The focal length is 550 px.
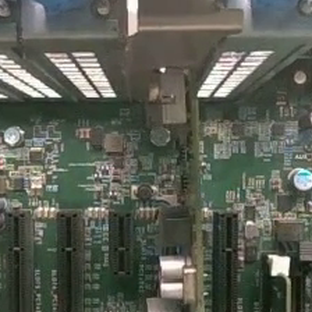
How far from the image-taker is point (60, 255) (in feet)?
0.707

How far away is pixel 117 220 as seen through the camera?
8.26 inches

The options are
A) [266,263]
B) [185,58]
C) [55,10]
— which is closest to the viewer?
[55,10]

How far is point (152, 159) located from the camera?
22.0 cm

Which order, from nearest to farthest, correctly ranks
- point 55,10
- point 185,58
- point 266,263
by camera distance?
point 55,10
point 185,58
point 266,263

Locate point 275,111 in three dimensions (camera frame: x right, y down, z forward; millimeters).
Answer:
(47, -17, 220)

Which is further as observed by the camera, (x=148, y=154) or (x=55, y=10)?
(x=148, y=154)

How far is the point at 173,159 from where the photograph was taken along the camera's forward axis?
22.0 cm

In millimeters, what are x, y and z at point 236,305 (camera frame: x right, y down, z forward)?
(32, 59, 215)

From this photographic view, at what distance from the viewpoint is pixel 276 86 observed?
22.0cm

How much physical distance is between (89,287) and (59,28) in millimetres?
133

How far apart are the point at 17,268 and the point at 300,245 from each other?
0.109 metres

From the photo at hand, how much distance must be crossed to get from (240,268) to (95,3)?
0.137 metres

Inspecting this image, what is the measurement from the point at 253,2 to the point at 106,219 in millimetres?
130

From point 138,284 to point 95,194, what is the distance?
4.0 centimetres

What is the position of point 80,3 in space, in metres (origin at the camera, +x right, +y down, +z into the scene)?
(-0.015, -0.030, 0.109)

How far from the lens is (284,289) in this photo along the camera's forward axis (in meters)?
0.189

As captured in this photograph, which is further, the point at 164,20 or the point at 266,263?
the point at 266,263

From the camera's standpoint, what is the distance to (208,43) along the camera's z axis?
0.403 ft

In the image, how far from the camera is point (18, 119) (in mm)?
220

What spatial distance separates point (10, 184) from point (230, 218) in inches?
3.48

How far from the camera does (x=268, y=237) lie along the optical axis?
0.718ft

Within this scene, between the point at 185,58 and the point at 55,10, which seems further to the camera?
the point at 185,58
